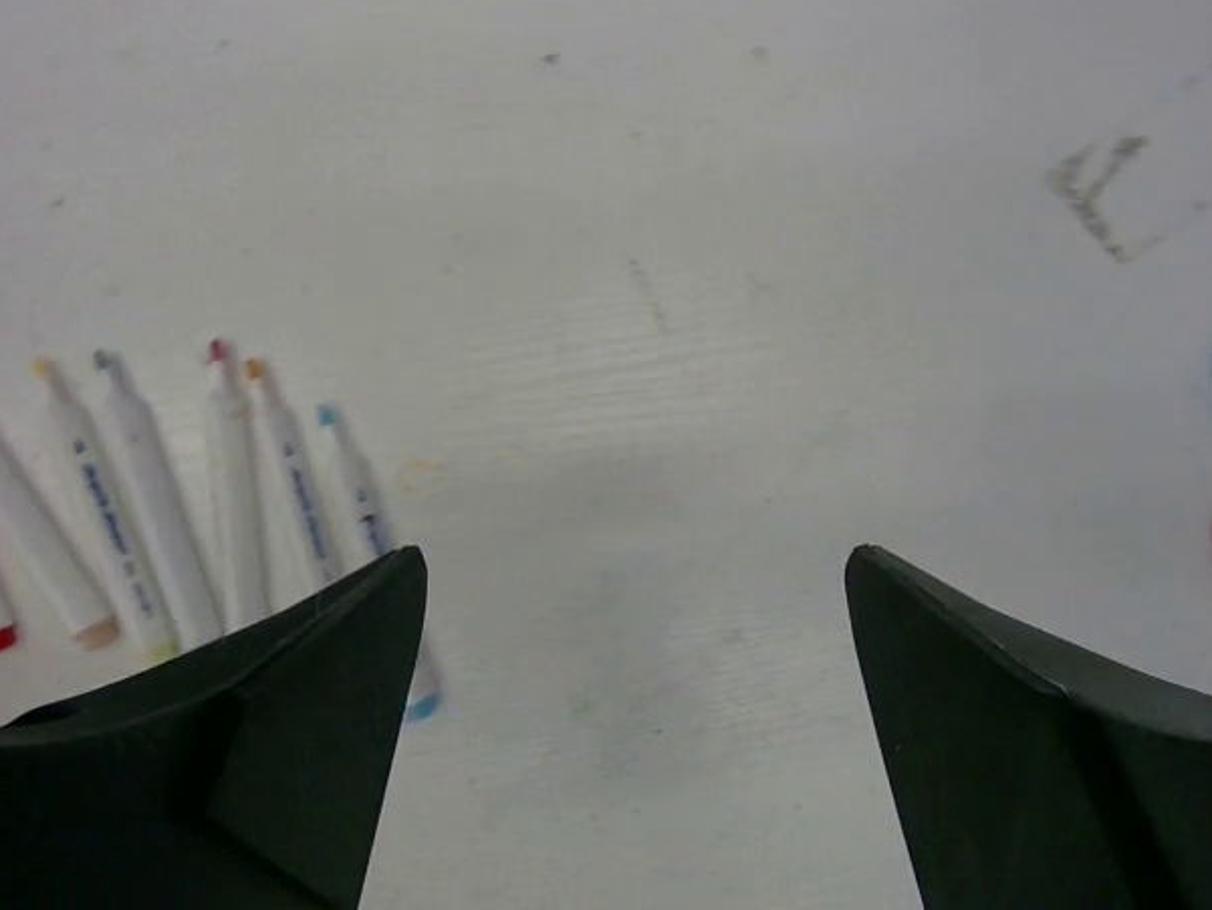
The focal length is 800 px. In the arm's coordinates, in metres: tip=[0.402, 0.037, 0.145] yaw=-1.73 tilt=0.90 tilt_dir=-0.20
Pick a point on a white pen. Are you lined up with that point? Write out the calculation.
White pen: at (126, 414)
Where the gripper would land, going straight down: (620, 496)
Offset right in the image ≈ -0.168 m
Offset up in the image ≈ 0.028 m
Image right, in the arm's axes = (cos(yaw), sin(yaw)) = (cos(-1.73), sin(-1.73)) = (-0.159, -0.987)
Image up, in the arm's axes = (-sin(yaw), cos(yaw)) = (0.987, -0.159)
Move = offset right * image right + offset up * image up = -0.168 * (-0.159, -0.987) + 0.028 * (0.987, -0.159) = (0.054, 0.161) m
Goal = tip + move = (0.402, 0.037) + (0.054, 0.161) = (0.456, 0.198) m
Length of the move = sqrt(0.054^2 + 0.161^2) = 0.170 m
Lined up (within 0.02 m)? 0.170 >= 0.02, so no
